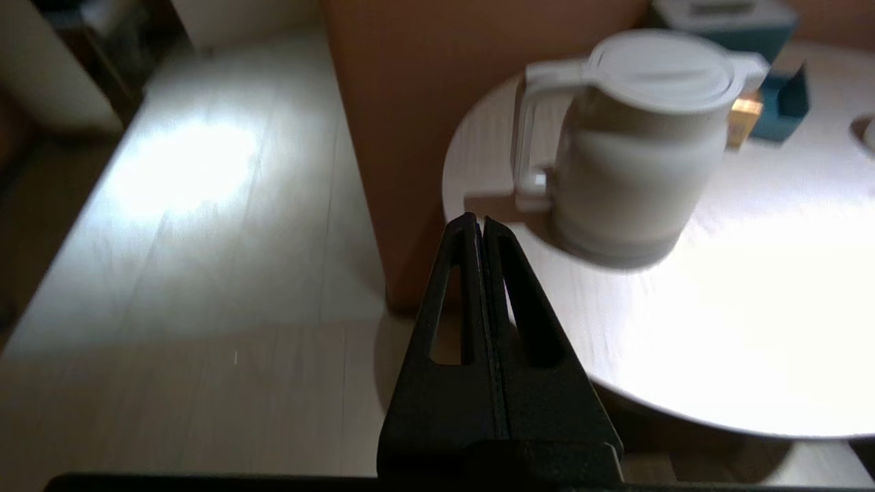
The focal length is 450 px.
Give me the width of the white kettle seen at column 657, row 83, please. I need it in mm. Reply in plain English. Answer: The white kettle seen at column 657, row 83 has a width of 180mm.
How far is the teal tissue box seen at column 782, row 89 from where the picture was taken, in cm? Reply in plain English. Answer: From where the picture was taken, the teal tissue box seen at column 782, row 89 is about 62.0cm away.
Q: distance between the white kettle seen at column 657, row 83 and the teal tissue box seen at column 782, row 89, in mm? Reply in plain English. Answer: The white kettle seen at column 657, row 83 and the teal tissue box seen at column 782, row 89 are 427mm apart.
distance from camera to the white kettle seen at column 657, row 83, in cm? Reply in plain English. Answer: From the viewpoint of this photo, the white kettle seen at column 657, row 83 is 34.6cm away.
